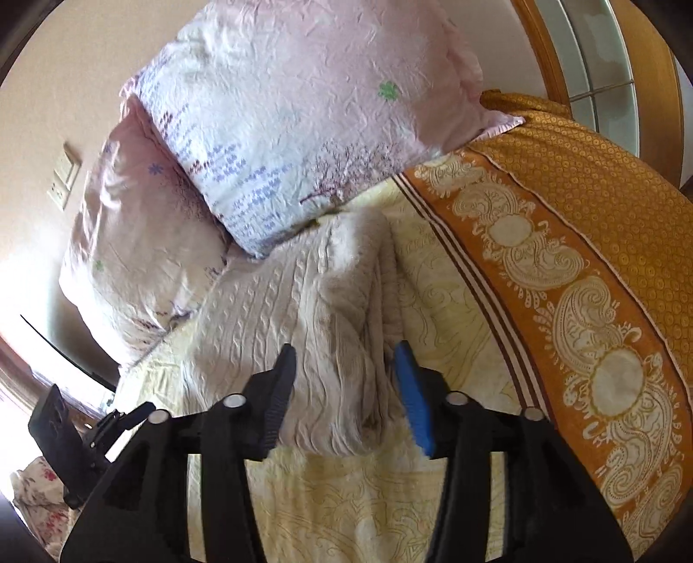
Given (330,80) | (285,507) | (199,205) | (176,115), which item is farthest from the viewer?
(199,205)

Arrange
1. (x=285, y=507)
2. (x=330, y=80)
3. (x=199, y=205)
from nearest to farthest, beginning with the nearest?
(x=285, y=507)
(x=330, y=80)
(x=199, y=205)

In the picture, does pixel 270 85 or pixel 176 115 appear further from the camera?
pixel 176 115

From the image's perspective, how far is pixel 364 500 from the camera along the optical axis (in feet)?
0.403

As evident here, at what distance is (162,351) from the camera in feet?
1.471

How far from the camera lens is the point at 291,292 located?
23.2cm

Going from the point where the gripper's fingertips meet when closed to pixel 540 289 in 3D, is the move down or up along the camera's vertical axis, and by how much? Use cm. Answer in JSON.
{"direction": "up", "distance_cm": 3.1}

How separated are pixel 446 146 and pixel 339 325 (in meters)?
0.269

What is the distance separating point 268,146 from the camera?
0.270 m

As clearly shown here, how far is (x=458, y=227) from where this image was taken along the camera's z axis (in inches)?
8.80

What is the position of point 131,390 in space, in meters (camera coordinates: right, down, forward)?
(-0.519, 0.264, 0.446)

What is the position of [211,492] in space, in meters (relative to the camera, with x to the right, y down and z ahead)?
(-0.030, 0.047, 0.040)

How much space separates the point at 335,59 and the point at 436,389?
0.292 metres

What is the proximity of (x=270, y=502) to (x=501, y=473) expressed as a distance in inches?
6.45

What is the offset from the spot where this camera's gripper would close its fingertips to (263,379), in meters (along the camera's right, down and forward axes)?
(-0.031, -0.001, -0.040)

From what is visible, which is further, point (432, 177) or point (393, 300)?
point (432, 177)

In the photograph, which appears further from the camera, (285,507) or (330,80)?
(330,80)

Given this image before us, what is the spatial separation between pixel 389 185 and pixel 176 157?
0.312 m

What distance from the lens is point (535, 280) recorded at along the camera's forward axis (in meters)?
0.154

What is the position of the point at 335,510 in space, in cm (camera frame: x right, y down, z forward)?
(-0.7, 14.8, 12.5)

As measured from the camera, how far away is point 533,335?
133 millimetres

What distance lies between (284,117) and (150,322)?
1.476 ft

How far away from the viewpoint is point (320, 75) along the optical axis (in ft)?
0.698

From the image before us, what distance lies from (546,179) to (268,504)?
38.0 centimetres

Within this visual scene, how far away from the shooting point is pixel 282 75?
0.214 meters

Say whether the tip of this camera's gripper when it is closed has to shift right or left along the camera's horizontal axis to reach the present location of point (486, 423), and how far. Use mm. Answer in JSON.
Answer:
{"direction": "right", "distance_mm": 40}

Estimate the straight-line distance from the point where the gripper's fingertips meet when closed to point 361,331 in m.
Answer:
0.034
